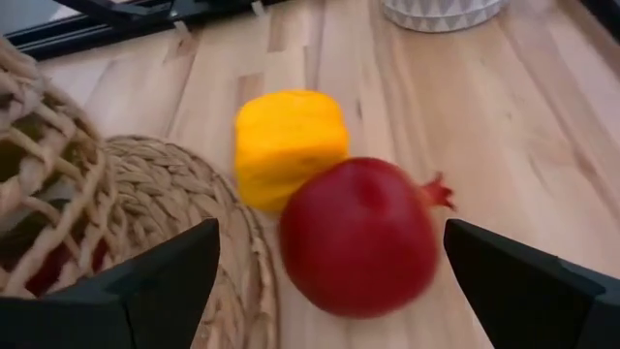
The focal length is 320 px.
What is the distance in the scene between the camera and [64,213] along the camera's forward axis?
0.147m

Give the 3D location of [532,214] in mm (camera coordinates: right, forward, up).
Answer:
(136, 190, -24)

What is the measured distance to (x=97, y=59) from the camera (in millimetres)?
431

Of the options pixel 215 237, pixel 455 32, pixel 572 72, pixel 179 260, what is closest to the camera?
pixel 179 260

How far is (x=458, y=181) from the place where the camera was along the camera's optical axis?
0.213 meters

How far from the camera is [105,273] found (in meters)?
0.066

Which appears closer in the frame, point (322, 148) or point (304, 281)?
point (304, 281)

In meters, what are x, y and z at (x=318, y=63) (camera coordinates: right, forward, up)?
(0.010, 0.318, 0.113)

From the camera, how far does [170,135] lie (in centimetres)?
30.9

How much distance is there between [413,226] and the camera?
5.36 inches

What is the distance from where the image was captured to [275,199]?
0.204 metres

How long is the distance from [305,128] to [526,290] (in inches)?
5.30

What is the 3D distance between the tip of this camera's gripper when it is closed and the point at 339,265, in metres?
0.031

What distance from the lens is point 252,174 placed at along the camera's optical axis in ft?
0.612

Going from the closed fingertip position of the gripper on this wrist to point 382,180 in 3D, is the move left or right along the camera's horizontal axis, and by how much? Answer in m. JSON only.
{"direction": "right", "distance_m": 0.024}

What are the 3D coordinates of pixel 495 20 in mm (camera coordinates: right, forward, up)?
(175, 290, 144)

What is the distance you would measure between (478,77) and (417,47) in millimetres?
66

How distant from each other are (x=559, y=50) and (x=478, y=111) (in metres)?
0.091

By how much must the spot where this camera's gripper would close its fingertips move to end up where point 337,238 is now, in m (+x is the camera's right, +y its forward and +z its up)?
(0.002, 0.025, -0.008)

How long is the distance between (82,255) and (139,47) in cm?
36.0

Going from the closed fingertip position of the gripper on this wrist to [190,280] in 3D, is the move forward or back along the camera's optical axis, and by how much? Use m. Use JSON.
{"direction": "back", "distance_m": 0.026}

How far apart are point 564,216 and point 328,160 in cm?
14.3

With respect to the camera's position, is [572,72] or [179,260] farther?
[572,72]

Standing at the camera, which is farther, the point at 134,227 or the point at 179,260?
the point at 134,227

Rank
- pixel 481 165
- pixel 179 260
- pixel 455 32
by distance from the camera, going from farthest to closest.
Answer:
pixel 455 32, pixel 481 165, pixel 179 260

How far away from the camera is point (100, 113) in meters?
0.357

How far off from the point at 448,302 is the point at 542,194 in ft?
0.304
